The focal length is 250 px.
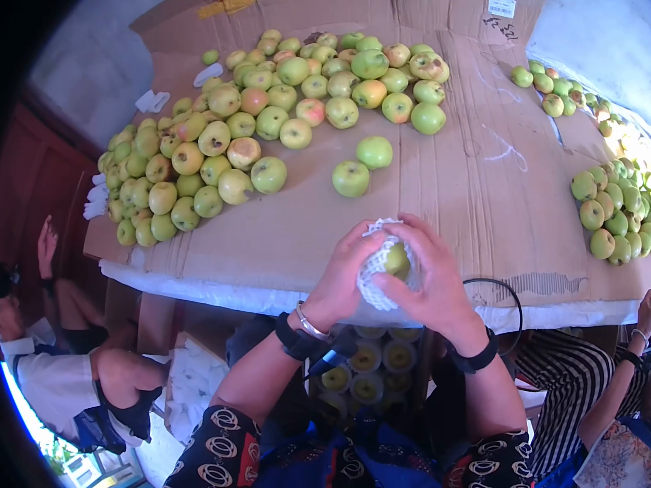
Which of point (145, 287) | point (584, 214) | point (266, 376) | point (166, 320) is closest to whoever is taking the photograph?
point (266, 376)

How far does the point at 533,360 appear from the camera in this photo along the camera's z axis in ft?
1.29

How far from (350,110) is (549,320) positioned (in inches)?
20.43

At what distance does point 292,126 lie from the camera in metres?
0.40

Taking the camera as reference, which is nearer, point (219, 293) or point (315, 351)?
point (315, 351)

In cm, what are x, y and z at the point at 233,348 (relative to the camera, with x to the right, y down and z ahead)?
(-14.5, 15.4, 33.8)

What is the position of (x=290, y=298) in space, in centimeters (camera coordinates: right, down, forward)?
(-5.6, 8.3, 38.2)

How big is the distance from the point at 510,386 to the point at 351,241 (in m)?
0.27

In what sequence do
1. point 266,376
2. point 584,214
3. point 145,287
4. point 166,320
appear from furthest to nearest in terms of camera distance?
point 166,320 → point 145,287 → point 584,214 → point 266,376

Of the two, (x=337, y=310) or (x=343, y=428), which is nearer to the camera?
(x=337, y=310)

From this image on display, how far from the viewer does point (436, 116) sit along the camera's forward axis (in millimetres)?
372

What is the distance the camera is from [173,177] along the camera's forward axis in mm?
416

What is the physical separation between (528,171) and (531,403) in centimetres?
80.6

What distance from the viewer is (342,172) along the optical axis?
367 mm

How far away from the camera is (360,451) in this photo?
217 millimetres

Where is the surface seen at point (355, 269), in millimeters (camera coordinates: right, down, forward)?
(30, 25, 248)

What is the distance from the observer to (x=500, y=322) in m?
0.31

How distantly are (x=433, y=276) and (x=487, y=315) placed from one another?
194 mm

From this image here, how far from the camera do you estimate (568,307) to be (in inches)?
10.99

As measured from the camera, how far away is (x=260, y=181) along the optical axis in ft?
1.28

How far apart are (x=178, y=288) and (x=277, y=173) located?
0.945 feet

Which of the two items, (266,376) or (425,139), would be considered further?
(425,139)

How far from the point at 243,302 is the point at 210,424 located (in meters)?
0.21
